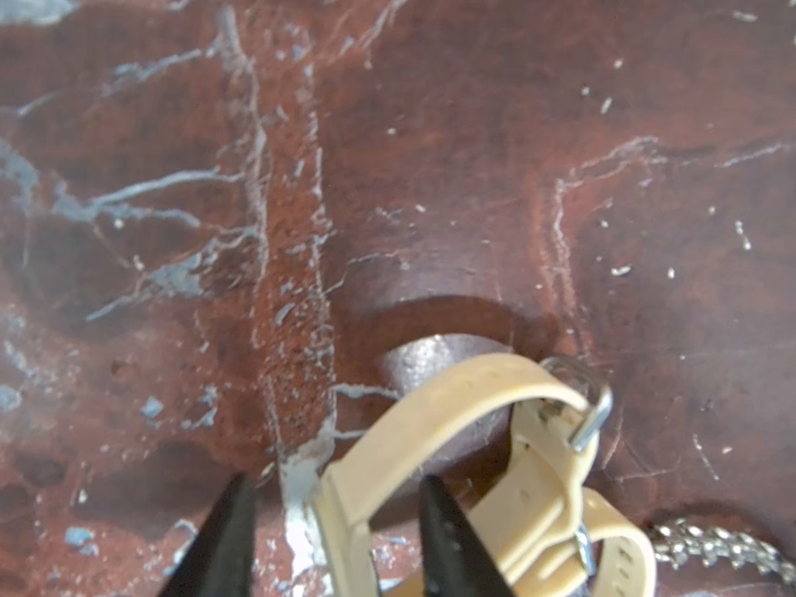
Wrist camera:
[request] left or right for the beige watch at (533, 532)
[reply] right
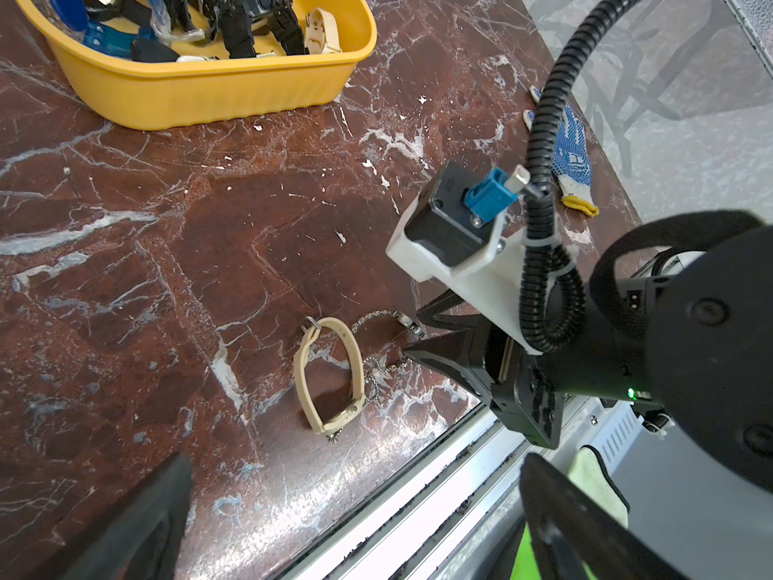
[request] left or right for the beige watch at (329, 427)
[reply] left
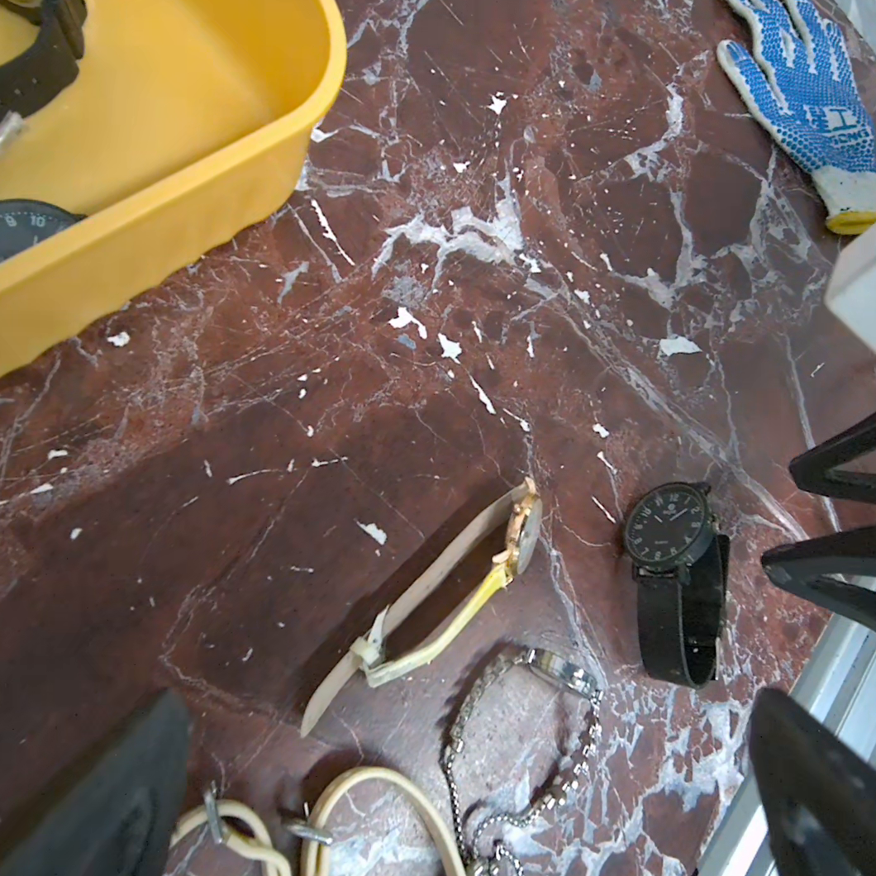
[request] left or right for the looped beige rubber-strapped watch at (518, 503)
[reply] right
